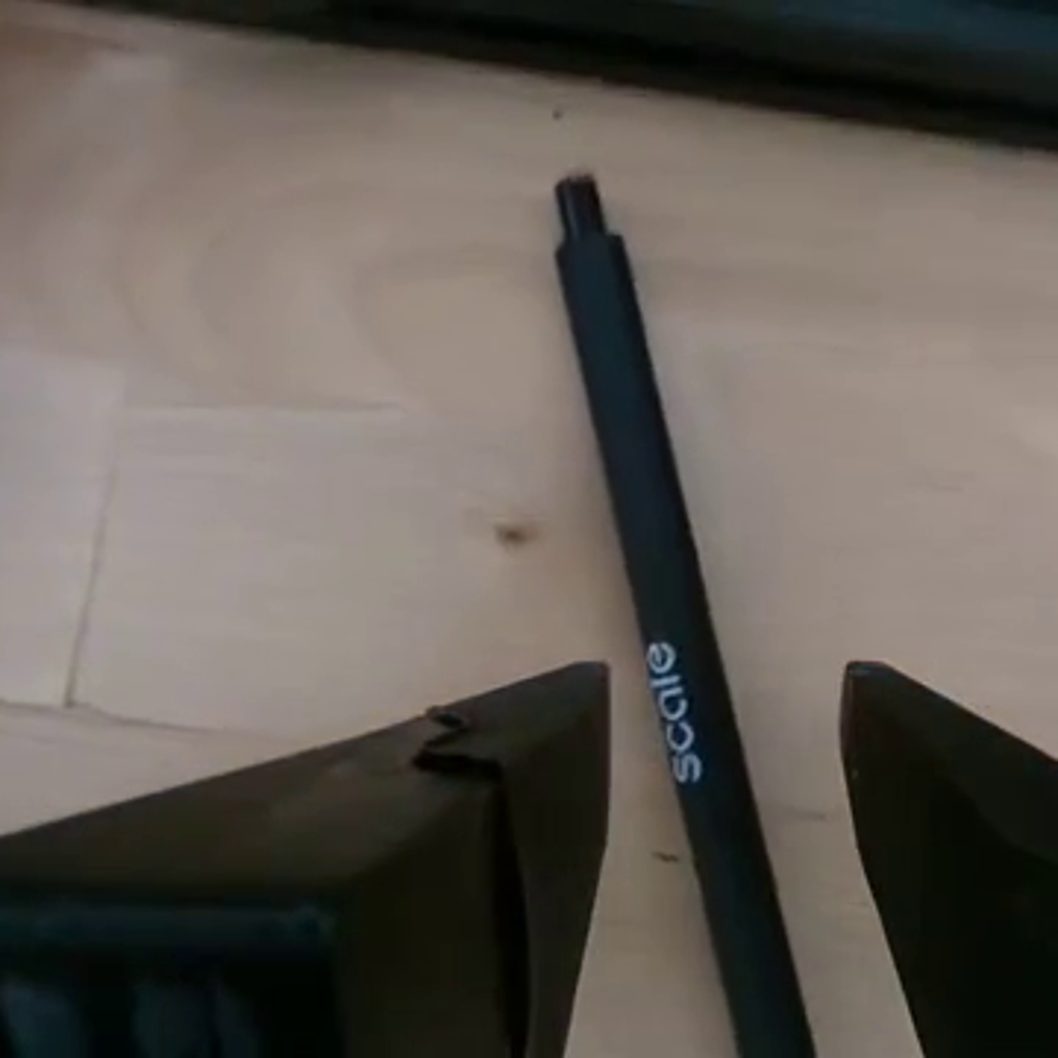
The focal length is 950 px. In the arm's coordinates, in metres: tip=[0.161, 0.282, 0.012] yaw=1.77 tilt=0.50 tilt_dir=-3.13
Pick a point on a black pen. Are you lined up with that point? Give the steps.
Black pen: pixel (630, 504)
Going straight down, the gripper lands at: (676, 701)
Gap right in the image ≈ -0.006 m
Gap up in the image ≈ 0.026 m
Image right, in the arm's axes = (cos(yaw), sin(yaw)) = (cos(1.77), sin(1.77)) = (-0.198, 0.980)
Image up, in the arm's axes = (-sin(yaw), cos(yaw)) = (-0.980, -0.198)
Move = gap right × image right + gap up × image up = -0.006 × (-0.198, 0.980) + 0.026 × (-0.980, -0.198) = (-0.024, -0.011) m
New position = tip + move = (0.161, 0.282) + (-0.024, -0.011) = (0.137, 0.271) m
Distance to move = √((-0.024)² + (-0.011)²) = 0.026 m
Lined up (within 0.02 m)? 0.026 ≥ 0.02, so no
